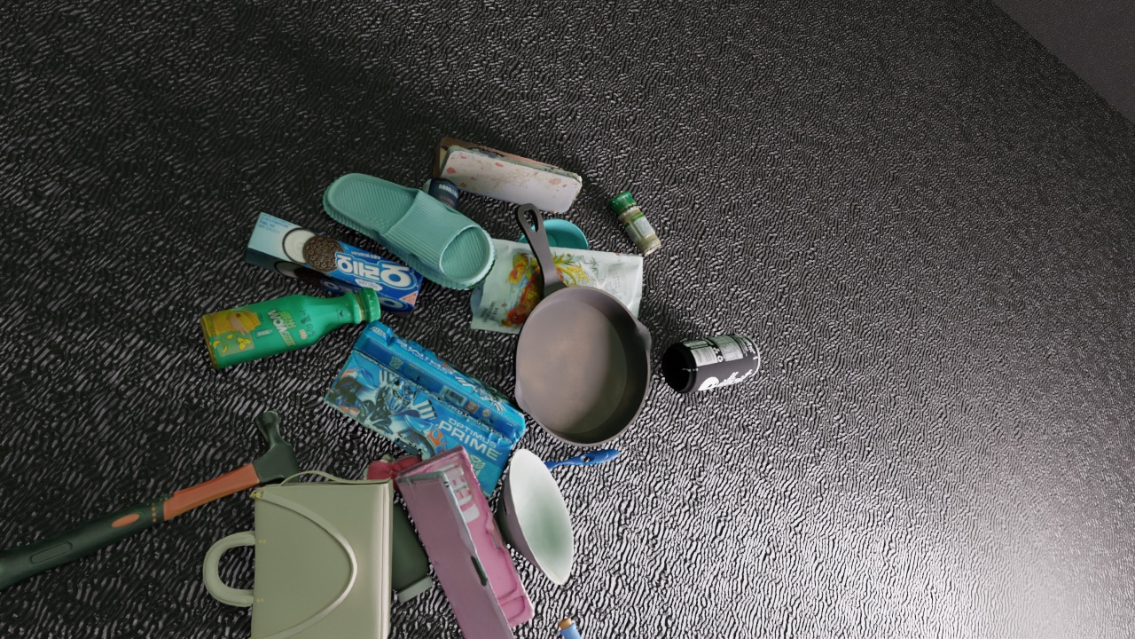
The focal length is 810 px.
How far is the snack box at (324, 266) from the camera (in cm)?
108.5
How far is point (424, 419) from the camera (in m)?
1.01
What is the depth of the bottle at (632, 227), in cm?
136.4
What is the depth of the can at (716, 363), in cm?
129.2
